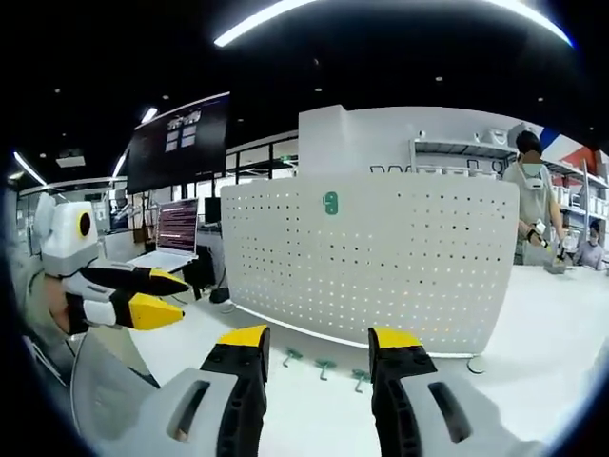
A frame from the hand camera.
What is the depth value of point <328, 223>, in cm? 39.1 cm
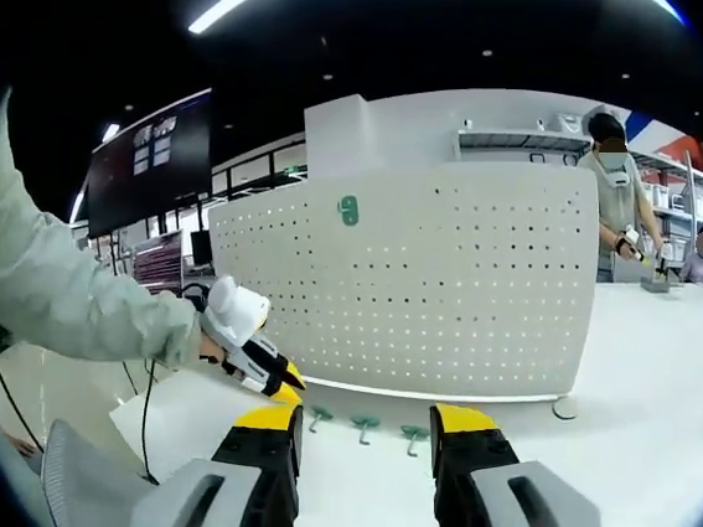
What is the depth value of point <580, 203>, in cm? 24.9 cm
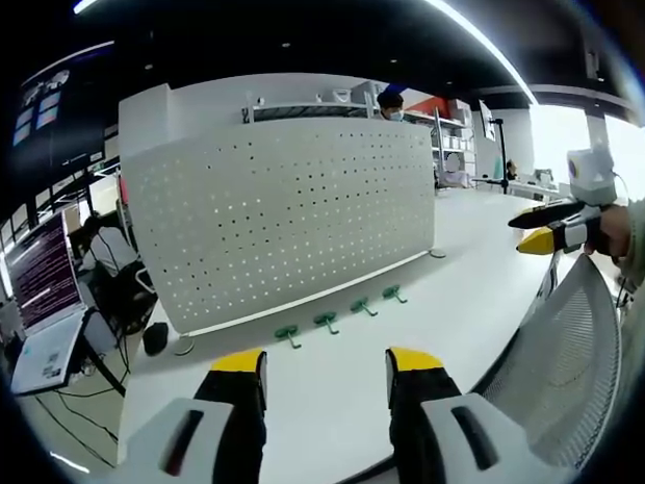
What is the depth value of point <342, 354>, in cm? 30.9 cm
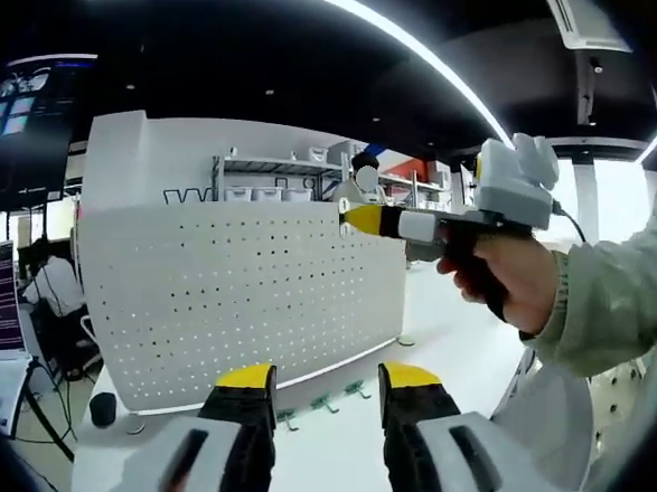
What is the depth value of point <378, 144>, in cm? 401.2 cm
